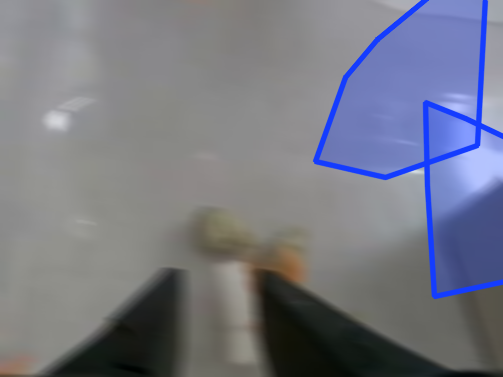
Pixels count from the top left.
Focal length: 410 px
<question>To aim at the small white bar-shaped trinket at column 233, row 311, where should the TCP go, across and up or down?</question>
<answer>0.005 m to the right, then 0.025 m down</answer>
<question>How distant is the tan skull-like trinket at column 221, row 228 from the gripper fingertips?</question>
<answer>0.055 m</answer>
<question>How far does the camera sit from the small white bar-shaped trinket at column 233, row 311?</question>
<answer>0.147 m</answer>
